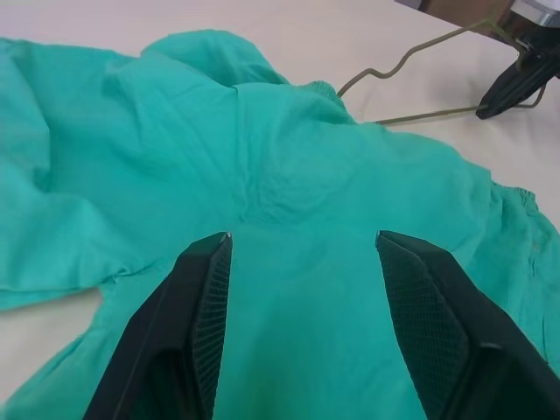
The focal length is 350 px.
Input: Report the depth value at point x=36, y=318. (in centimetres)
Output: 15.2 cm
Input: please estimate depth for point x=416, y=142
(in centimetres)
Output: 23.6 cm
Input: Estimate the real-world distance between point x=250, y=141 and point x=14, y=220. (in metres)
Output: 0.124 m
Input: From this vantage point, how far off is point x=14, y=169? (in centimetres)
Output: 16.7 cm
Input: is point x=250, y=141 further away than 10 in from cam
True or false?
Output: false
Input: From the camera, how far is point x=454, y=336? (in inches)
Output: 2.5 in
